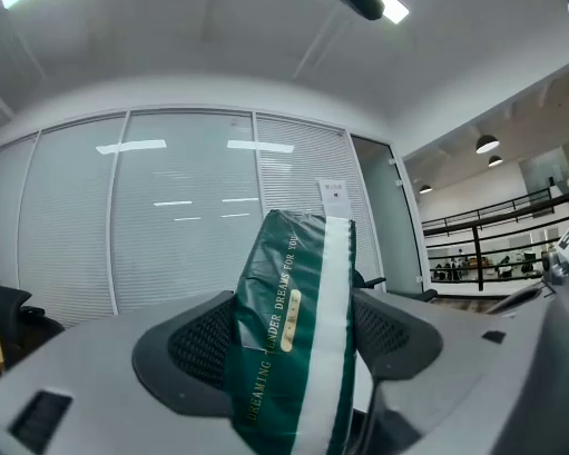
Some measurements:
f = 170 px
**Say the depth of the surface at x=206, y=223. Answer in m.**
Approximately 1.068 meters.

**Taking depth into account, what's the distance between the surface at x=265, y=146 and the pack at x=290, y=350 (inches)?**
Just about 56.8 inches.

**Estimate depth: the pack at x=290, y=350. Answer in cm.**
That's 7.2 centimeters.

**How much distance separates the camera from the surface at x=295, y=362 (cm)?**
6.9 centimeters.

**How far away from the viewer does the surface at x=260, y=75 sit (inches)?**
It's about 55.4 inches away.

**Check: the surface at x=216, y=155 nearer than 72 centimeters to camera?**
No

